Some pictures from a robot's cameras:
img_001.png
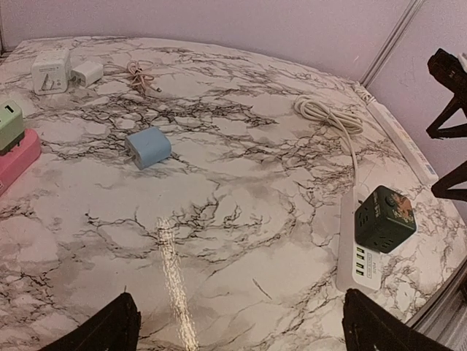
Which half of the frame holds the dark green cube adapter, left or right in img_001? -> right
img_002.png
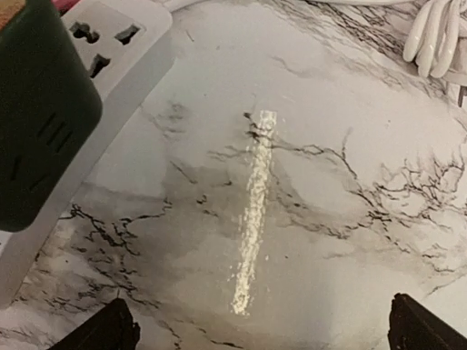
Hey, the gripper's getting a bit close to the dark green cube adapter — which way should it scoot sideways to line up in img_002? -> left
